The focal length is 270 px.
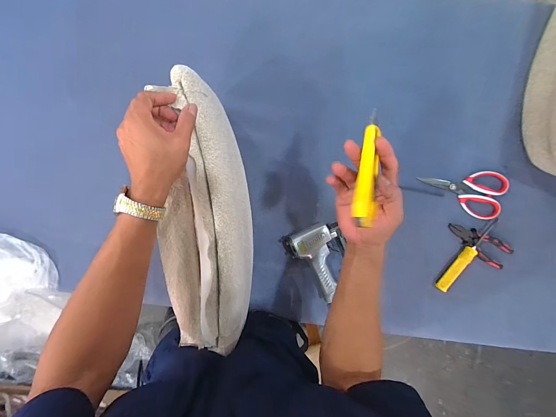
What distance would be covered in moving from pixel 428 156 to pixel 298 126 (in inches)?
11.53

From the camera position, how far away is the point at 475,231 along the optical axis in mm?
590

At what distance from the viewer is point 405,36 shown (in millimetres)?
561

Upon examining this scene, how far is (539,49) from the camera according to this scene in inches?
22.32

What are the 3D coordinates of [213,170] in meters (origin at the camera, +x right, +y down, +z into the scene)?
(-0.091, -0.054, 0.381)

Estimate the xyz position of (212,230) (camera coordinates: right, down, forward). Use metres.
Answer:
(-0.093, 0.031, 0.384)

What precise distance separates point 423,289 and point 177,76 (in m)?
0.634

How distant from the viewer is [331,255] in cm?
57.7

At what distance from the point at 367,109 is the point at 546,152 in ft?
1.130

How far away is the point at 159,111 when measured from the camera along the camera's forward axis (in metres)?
0.360

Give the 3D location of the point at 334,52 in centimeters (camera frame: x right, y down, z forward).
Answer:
(11.7, -32.5, 56.3)

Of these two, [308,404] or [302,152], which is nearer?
[308,404]

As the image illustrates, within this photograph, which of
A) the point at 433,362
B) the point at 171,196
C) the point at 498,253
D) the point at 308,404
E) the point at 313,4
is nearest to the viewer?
the point at 308,404

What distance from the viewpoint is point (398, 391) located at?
339mm

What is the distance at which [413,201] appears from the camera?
59.5 centimetres

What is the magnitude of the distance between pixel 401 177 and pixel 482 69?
0.260m

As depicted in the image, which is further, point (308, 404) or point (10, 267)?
point (10, 267)

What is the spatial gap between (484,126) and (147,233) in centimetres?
67.2

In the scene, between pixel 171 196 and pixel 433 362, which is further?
pixel 433 362

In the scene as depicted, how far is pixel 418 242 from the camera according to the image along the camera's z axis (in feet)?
1.966

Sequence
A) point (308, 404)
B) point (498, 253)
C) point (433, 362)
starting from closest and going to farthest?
1. point (308, 404)
2. point (498, 253)
3. point (433, 362)

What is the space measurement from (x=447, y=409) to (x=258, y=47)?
200.4 cm

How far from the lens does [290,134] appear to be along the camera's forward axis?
57.6 cm
